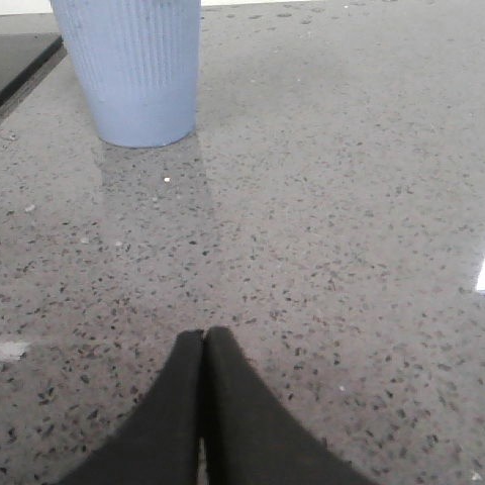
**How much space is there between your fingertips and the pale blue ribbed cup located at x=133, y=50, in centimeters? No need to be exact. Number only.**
17

